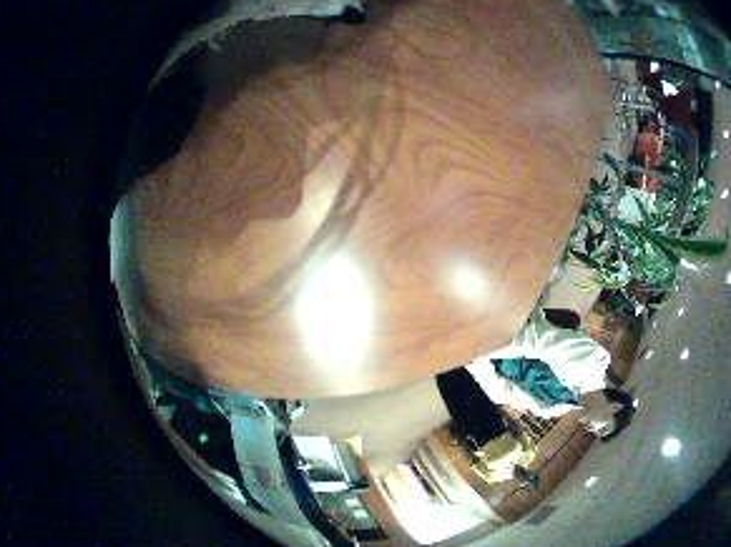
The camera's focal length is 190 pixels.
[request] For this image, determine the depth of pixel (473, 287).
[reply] Around 17.9 cm.
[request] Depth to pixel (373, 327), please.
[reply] Around 17.8 cm.
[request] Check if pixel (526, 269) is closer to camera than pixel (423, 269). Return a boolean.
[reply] False
